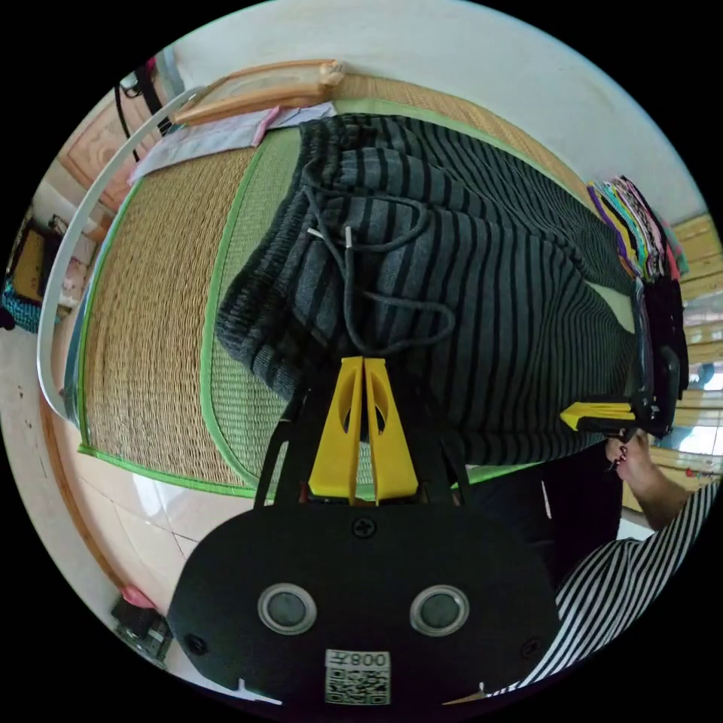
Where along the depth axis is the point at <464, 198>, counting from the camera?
Roughly 0.204 m
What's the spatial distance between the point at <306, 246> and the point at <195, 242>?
Roughly 0.157 m
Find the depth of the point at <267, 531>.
Roughly 0.044 m
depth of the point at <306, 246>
Roughly 0.174 m
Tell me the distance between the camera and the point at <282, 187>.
Roughly 0.195 m
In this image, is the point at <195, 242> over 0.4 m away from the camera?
No
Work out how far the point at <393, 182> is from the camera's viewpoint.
Roughly 0.190 m
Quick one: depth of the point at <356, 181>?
Roughly 0.186 m
